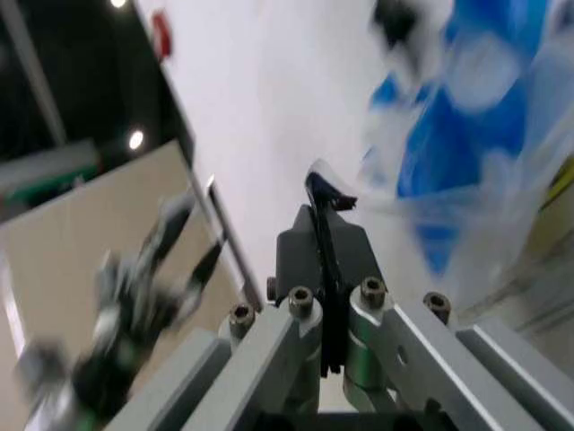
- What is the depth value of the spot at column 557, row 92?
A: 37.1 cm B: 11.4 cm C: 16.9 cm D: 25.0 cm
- D
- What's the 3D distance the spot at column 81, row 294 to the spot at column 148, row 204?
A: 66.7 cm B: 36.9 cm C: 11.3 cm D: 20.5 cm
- A
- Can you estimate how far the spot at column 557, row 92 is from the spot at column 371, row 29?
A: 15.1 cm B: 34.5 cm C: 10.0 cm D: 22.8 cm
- D
